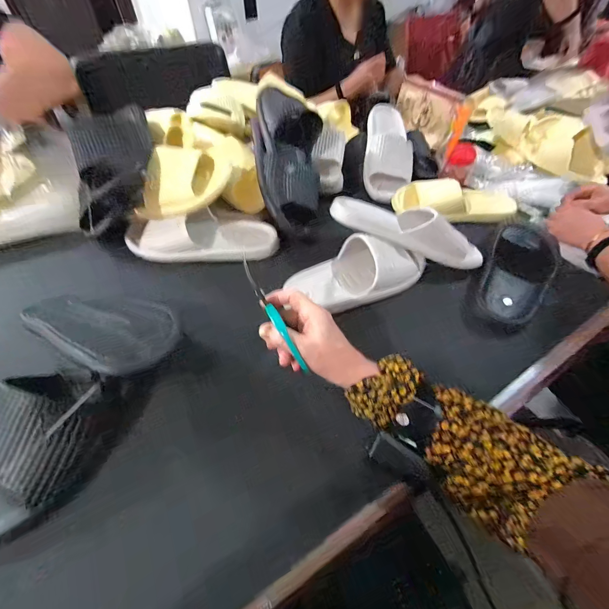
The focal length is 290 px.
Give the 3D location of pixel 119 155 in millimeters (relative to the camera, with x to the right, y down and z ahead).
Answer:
(-324, -260, 510)

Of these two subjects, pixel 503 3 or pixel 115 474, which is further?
pixel 503 3

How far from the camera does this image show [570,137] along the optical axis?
925 millimetres

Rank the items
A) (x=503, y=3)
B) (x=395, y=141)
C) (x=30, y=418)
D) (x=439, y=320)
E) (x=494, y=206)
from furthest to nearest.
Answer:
(x=503, y=3) → (x=395, y=141) → (x=494, y=206) → (x=439, y=320) → (x=30, y=418)

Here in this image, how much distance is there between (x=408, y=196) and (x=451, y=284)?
225 mm

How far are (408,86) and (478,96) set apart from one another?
760 mm

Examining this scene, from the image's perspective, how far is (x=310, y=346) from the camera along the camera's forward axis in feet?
1.008

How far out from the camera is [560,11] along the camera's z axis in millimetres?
1339

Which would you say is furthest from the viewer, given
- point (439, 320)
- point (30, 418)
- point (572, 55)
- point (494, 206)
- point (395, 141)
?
point (572, 55)

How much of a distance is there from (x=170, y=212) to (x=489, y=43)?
1858 mm

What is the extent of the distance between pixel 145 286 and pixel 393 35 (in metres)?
2.580

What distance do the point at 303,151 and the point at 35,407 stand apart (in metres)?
0.545

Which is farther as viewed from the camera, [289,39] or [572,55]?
[572,55]

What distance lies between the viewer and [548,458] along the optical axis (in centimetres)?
26.7

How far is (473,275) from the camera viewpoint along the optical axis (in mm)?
468

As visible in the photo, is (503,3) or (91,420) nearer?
(91,420)

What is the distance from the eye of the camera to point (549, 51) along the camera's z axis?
1.736 m

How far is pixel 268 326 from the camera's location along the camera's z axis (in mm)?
314

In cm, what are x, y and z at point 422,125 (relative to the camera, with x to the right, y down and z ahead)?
(32.0, -48.6, 79.4)

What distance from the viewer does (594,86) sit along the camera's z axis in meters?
1.444

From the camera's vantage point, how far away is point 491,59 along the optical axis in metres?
1.435

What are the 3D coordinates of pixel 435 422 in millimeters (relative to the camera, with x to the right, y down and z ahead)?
(133, 120, 296)

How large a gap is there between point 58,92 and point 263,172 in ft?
1.925
